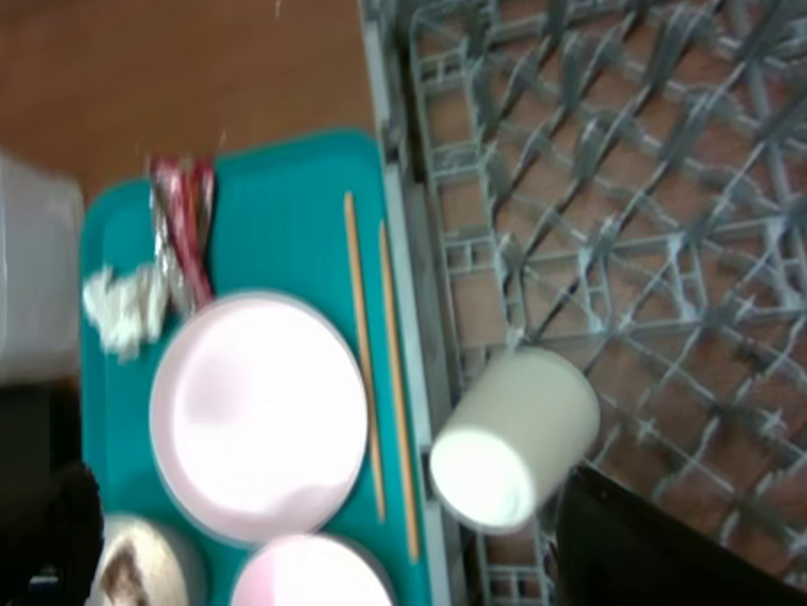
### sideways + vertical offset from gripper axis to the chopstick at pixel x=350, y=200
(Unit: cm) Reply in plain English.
It's 1.6 centimetres to the right and 5.4 centimetres down.

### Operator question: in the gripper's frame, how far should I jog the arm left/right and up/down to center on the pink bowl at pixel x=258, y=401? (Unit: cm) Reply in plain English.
The in-plane displacement from the gripper axis to the pink bowl at pixel x=258, y=401 amounts to 5.6 centimetres to the left and 20.1 centimetres down.

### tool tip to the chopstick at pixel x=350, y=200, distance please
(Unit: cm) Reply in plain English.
That's about 36.7 centimetres.

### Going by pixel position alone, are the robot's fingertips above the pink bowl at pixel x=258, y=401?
No.

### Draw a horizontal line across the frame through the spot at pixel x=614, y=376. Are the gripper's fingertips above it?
No.

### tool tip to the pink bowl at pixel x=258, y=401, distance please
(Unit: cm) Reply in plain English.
That's about 36.8 centimetres.

